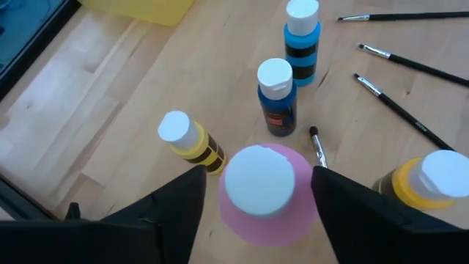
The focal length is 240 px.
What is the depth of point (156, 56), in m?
0.36
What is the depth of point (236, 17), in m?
0.35
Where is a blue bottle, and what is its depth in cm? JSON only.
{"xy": [302, 29], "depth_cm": 20.7}
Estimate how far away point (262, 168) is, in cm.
9.7
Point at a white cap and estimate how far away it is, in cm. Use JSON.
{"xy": [259, 173], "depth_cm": 9.6}
